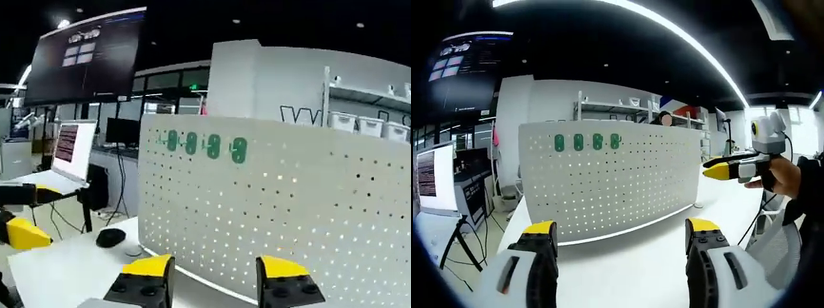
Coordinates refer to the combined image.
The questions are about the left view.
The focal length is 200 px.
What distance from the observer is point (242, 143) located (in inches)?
13.54

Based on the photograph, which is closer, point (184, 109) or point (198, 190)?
point (198, 190)

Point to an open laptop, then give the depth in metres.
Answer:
(70,153), 0.703 metres

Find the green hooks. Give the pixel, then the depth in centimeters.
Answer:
[205,146], 38.5 centimeters

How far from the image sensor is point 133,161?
2245 mm

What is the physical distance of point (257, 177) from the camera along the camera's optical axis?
0.331 m

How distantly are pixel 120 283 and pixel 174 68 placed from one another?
4.482 m

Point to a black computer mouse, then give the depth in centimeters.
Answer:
[110, 237], 51.9 centimeters

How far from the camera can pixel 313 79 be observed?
2425 mm

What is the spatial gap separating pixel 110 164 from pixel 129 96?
6.750ft

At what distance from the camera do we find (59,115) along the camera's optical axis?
10.625 feet

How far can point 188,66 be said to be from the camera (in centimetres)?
388.3

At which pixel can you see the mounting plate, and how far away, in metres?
(322, 224), 0.270 metres

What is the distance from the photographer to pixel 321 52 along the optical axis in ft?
7.648

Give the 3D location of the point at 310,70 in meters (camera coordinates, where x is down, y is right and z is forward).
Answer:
(-1.216, 1.496, 2.435)

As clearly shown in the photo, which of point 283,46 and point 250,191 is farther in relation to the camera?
point 283,46

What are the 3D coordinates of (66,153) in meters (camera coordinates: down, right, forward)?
(-0.009, -0.604, 0.720)

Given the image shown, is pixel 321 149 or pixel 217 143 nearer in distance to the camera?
pixel 321 149

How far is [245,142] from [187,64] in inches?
158.90

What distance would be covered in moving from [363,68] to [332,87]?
1.012 meters

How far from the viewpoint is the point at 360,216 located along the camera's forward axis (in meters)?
0.236
